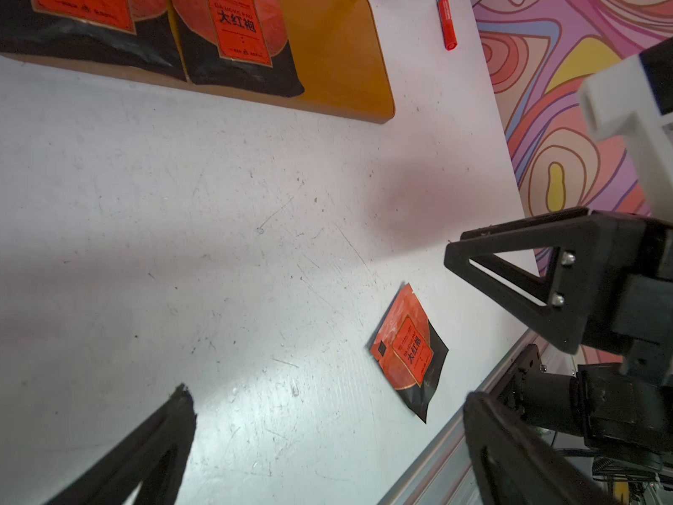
**How far off is the spot at pixel x=67, y=29 from whoever took this picture? Roughly is fine.**
It's 12 cm away.

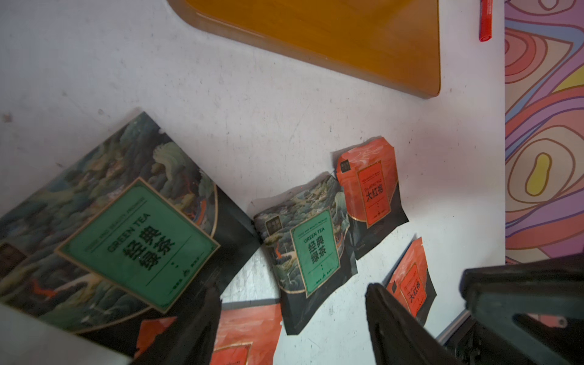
**How far off is the spot at pixel x=240, y=45 from whoever took this picture? Roughly is fine.**
It's 12 cm away.

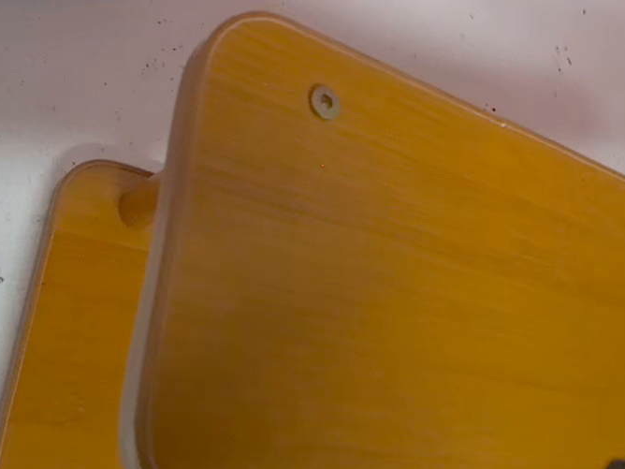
**How far off is the spot at pixel x=567, y=33 from whoever took this picture? Roughly is fine.**
It's 46 cm away.

